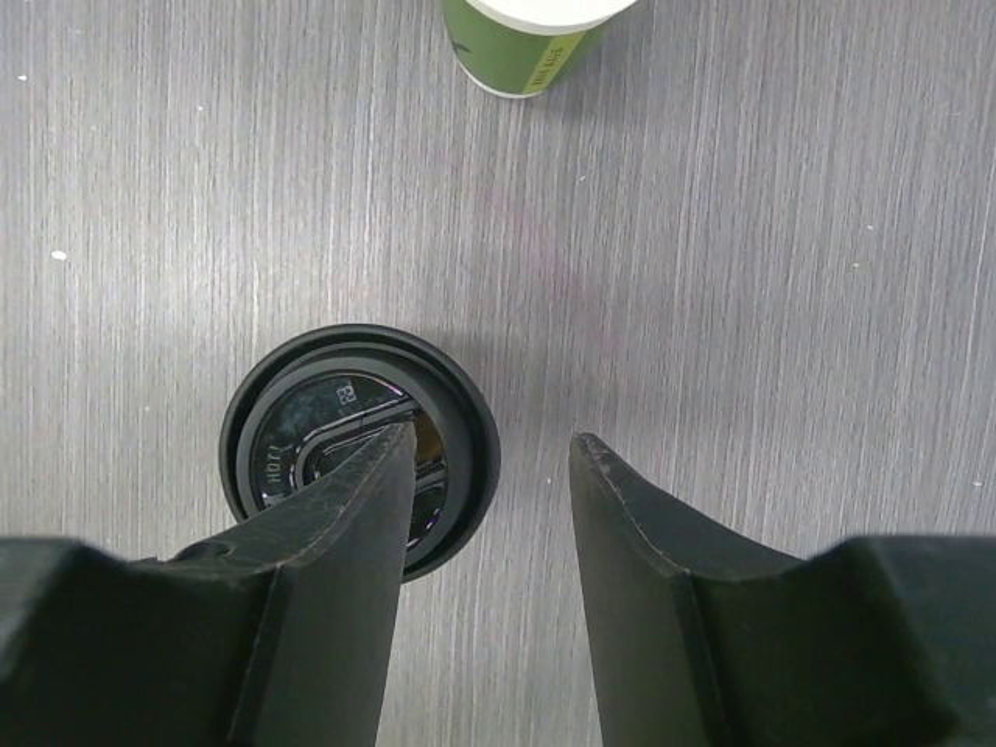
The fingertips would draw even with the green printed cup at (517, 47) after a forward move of 0.149 m.
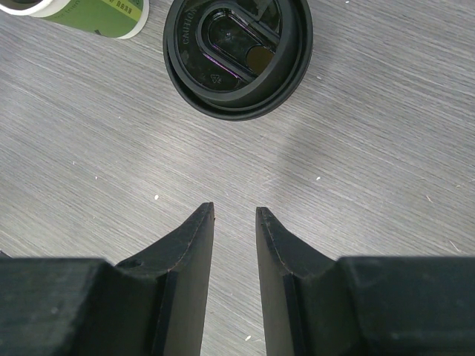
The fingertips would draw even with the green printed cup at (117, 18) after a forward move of 0.188 m.
